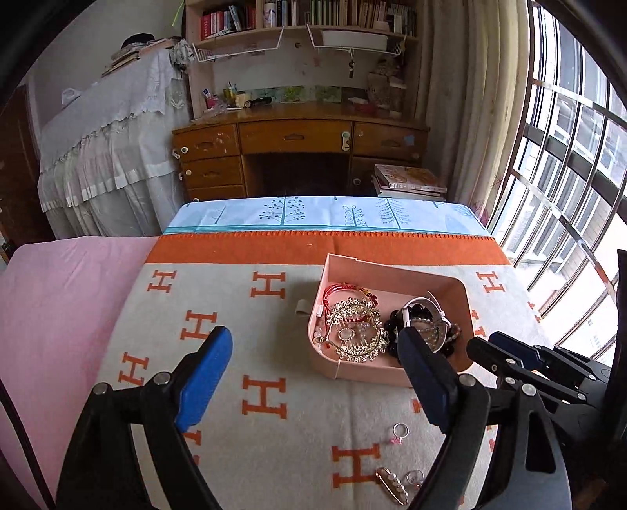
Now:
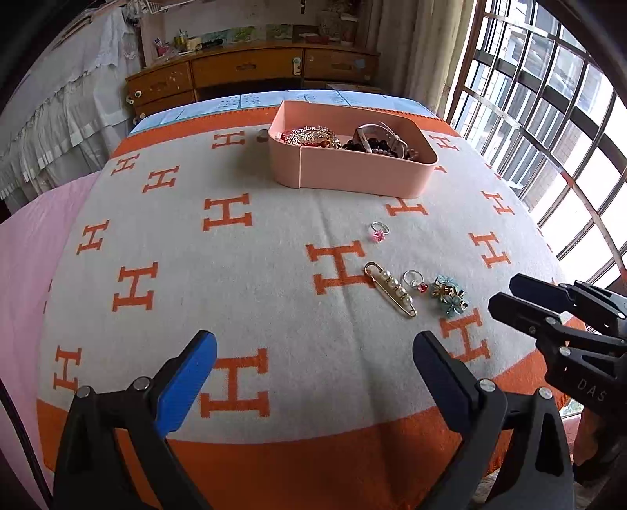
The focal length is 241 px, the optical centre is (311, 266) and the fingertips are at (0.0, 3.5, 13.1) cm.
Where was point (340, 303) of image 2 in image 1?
[349, 496]
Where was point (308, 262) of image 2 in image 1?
[330, 461]
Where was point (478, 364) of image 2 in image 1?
out of view
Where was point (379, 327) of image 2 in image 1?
out of view
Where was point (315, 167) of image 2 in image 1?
[351, 370]
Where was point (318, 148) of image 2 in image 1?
[355, 362]
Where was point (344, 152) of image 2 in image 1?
[380, 369]
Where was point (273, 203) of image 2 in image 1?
[307, 395]
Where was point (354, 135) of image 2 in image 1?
[399, 310]
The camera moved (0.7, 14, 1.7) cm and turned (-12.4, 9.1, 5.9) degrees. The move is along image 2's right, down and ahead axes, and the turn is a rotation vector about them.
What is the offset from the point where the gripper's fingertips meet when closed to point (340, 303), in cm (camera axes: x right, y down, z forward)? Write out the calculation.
Match in image 1: (349, 496)
Lens distortion: too large to triangulate
Depth: about 16.8 cm
Right of the camera = (x - centre x) * depth / focal length = (340 - 311) * 16.8 / 241 = 2.0 cm
Down from the camera = (y - centre y) * depth / focal length = (303 - 266) * 16.8 / 241 = 2.6 cm
From the fingertips = (right, down, depth) - fingertips = (2.0, 2.6, 16.8) - (0.0, 3.5, 13.1) = (2.0, -0.9, 3.7) cm
Between the fingers? no
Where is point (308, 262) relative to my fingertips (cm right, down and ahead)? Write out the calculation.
Match in image 1: (330, 461)
Lens distortion: too large to triangulate
Depth: about 18.4 cm
Right of the camera = (x - centre x) * depth / focal length = (308 - 311) * 18.4 / 241 = -0.2 cm
Down from the camera = (y - centre y) * depth / focal length = (262 - 266) * 18.4 / 241 = -0.3 cm
From the fingertips = (right, down, depth) - fingertips = (-0.2, -0.3, 18.4) - (0.0, 3.5, 13.1) = (-0.2, -3.8, 5.3) cm
Between the fingers? no
